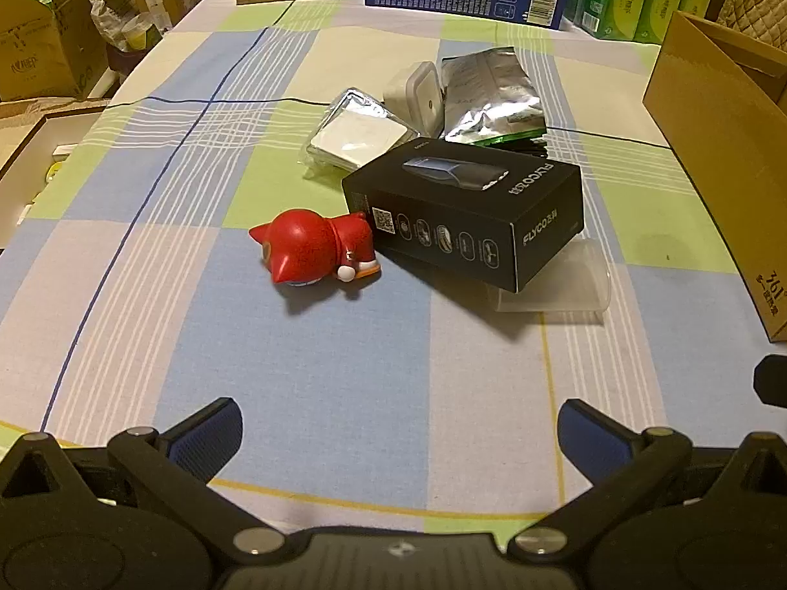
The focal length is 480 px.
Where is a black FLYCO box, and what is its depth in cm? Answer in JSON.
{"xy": [468, 212], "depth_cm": 24.1}
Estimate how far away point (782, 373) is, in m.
0.136
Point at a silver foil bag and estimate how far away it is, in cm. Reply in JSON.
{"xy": [487, 96], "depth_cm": 37.1}
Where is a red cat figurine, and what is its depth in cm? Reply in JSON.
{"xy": [317, 254], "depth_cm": 27.1}
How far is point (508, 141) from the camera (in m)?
0.366
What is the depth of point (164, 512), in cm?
6.6
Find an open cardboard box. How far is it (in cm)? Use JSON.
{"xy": [782, 179], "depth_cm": 27.4}
